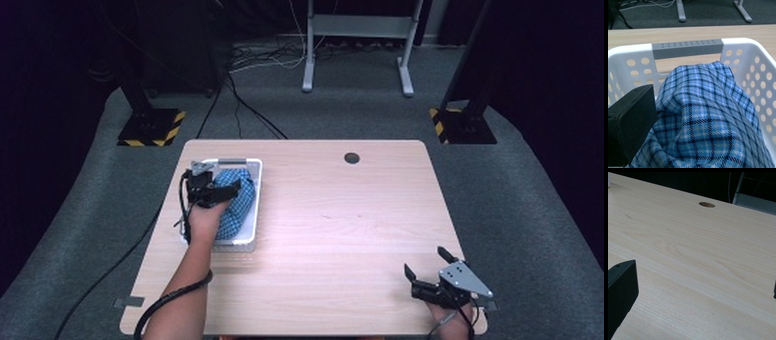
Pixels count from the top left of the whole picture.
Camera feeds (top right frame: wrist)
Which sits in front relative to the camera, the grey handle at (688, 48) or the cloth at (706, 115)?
The cloth

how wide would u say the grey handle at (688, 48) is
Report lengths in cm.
1.5 cm

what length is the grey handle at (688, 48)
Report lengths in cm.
7.9 cm

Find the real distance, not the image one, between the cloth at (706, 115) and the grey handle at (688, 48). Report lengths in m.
0.100 m

